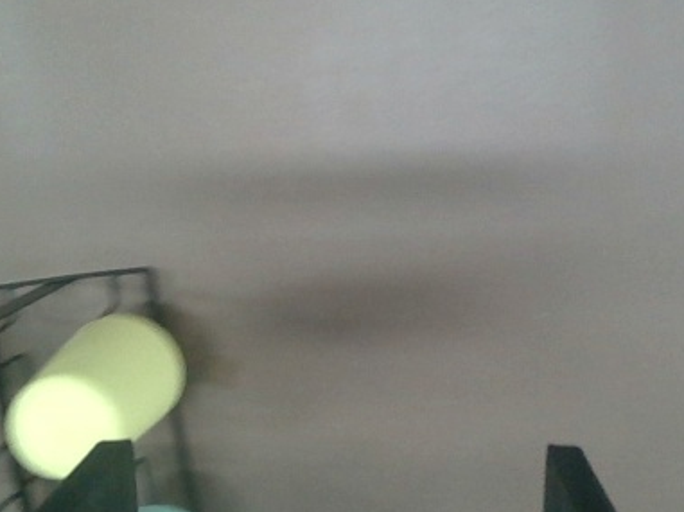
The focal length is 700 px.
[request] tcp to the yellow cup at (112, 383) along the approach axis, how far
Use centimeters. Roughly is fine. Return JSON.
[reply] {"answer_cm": 21}
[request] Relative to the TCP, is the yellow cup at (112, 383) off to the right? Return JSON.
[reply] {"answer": false}
